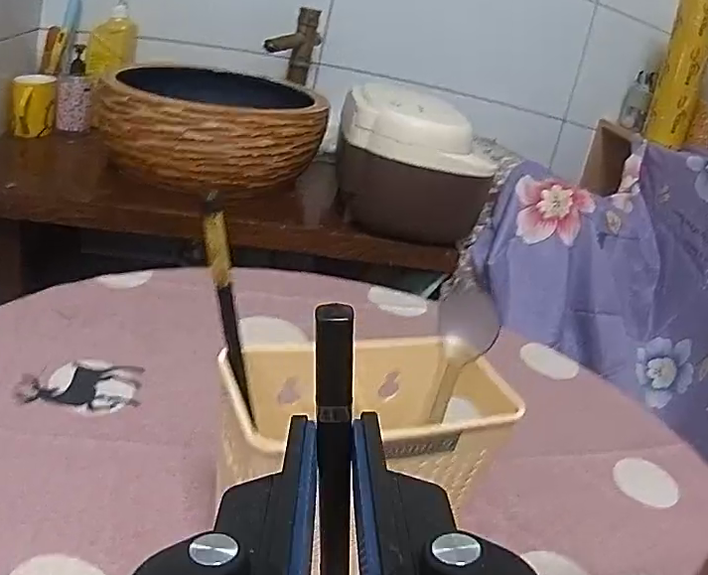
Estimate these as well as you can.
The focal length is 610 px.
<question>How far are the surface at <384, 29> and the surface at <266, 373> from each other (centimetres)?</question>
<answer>105.8</answer>
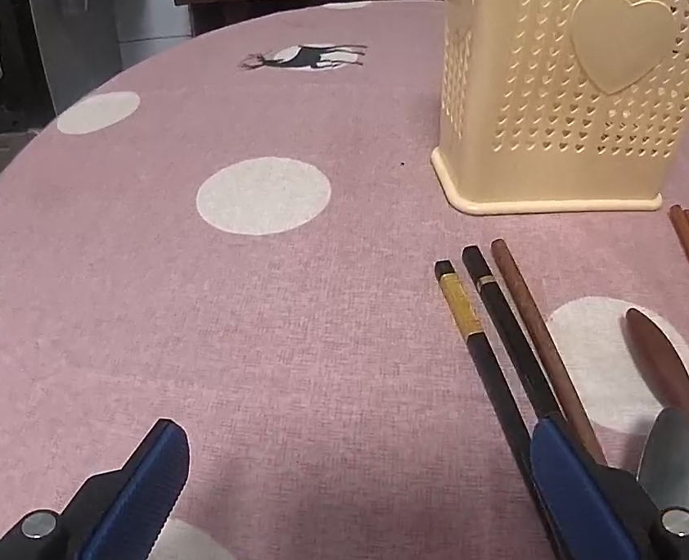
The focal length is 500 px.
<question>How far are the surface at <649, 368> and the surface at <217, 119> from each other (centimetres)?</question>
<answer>29.3</answer>
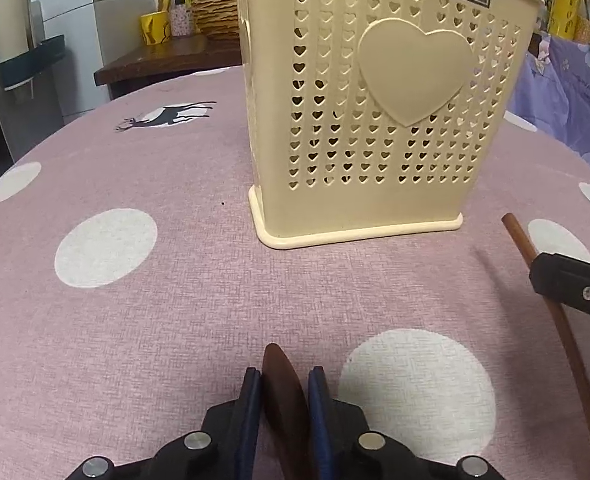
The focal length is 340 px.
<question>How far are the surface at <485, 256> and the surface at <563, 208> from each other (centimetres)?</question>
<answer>15.2</answer>
